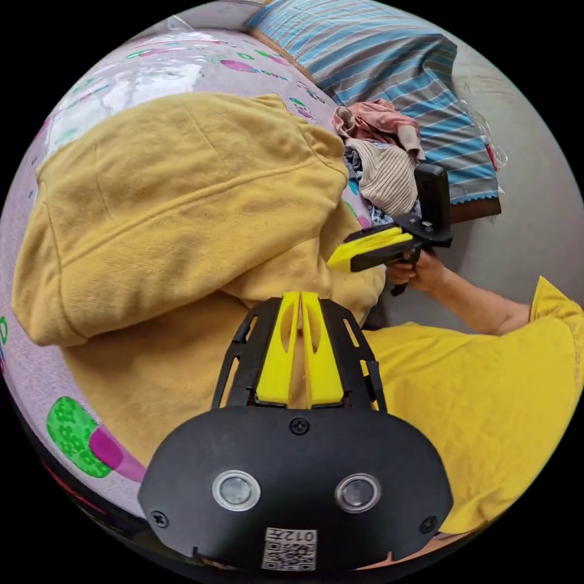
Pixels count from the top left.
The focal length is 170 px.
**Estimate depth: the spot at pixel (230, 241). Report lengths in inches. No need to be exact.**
about 7 inches

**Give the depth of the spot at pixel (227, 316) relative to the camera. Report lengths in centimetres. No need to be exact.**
about 23 centimetres

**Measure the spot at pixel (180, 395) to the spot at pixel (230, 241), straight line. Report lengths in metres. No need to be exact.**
about 0.21 metres

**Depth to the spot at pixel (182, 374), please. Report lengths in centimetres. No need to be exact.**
about 19 centimetres

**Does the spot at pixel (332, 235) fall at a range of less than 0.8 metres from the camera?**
yes

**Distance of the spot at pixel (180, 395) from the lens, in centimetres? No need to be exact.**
about 18 centimetres

